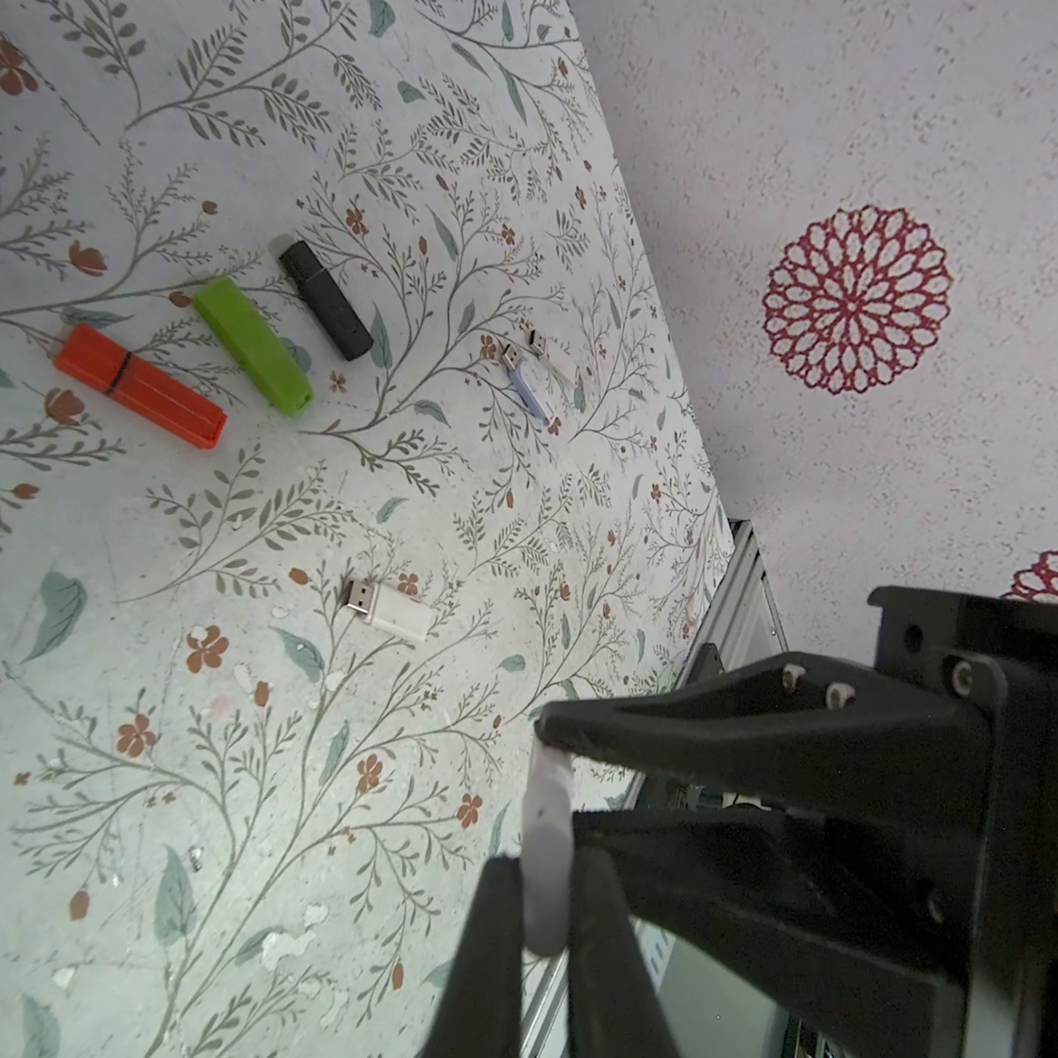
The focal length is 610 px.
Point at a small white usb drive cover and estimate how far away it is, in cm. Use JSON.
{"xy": [388, 607], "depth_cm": 29.2}
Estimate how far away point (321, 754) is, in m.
0.265
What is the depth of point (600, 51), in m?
0.622
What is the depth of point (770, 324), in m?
0.678
